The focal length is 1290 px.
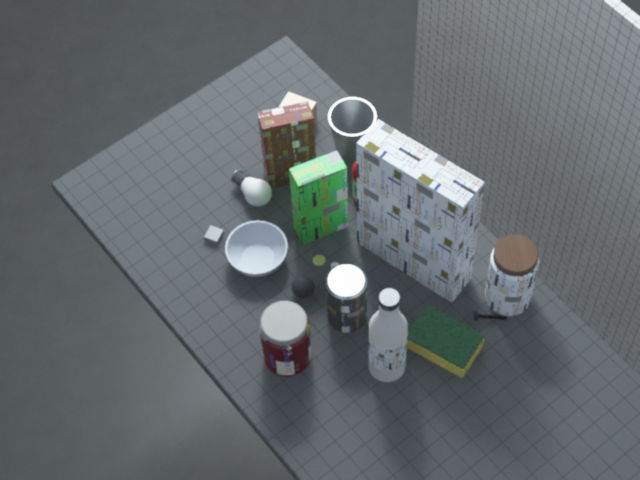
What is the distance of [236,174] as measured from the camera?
2279 millimetres

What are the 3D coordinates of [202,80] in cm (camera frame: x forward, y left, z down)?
(357.9, 32.6, -44.3)

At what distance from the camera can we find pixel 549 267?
9.680 feet

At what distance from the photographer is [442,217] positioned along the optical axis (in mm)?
1981

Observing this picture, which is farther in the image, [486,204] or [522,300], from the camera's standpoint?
[486,204]

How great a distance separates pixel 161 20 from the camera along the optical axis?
12.133 feet

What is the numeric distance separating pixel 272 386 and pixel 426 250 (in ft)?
1.097

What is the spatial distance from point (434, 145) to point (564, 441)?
46.58 inches

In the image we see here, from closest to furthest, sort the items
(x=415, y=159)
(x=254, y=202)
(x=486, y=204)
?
(x=415, y=159), (x=254, y=202), (x=486, y=204)

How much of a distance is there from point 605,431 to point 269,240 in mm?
647

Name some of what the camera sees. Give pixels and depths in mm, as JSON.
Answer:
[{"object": "can", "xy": [346, 298], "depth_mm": 2045}, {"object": "box", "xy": [319, 197], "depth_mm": 2138}]

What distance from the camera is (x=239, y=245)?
2.227 metres

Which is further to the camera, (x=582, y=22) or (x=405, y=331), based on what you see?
(x=582, y=22)

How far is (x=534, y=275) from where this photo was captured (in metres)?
2.063

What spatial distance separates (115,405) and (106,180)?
0.907m

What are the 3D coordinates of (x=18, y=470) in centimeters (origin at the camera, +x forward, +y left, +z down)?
(299.1, 70.0, 53.5)

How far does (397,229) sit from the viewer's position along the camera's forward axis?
210.6 cm

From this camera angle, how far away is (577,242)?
9.105 ft
